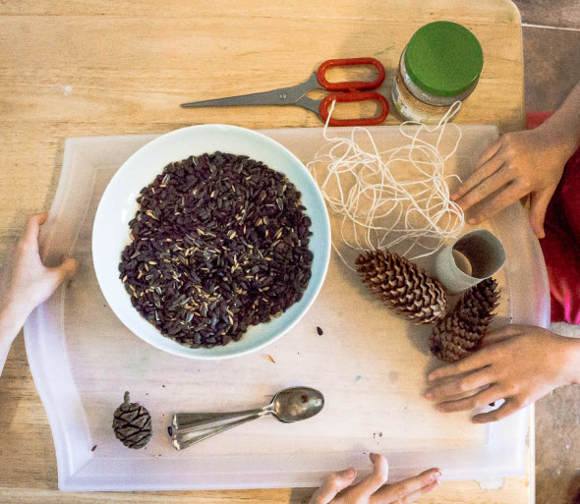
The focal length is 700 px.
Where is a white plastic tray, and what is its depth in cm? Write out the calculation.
Pixel: (331, 362)
Endpoints: (29, 354), (524, 413)
Span in pixels = √((524 - 29)² + (413 - 354)²) = 499 px
True span ≈ 51.0 cm
Distance from the camera = focal length × true span / span in pixels = 700 × 51.0 / 499 = 71.5 cm
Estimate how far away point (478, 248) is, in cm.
67.3
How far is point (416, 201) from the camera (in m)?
0.736
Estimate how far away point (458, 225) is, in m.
0.731
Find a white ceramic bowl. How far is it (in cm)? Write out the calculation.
Pixel: (126, 211)
Endpoints: (92, 239), (326, 213)
Span in pixels = √((326 - 92)² + (239 - 213)²) = 235 px
True span ≈ 23.3 cm
Distance from the camera = focal length × true span / span in pixels = 700 × 23.3 / 235 = 69.4 cm
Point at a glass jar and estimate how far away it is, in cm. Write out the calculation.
Pixel: (436, 71)
Endpoints: (405, 118), (465, 28)
Span in pixels = √((465 - 405)² + (118 - 28)²) = 108 px
True span ≈ 10.3 cm
Distance from the camera = focal length × true span / span in pixels = 700 × 10.3 / 108 = 66.8 cm
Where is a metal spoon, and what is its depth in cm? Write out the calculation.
Pixel: (278, 409)
Endpoints: (176, 432), (323, 397)
Span in pixels = √((323 - 176)² + (432 - 397)²) = 151 px
True span ≈ 15.2 cm
Distance from the camera = focal length × true span / span in pixels = 700 × 15.2 / 151 = 70.5 cm
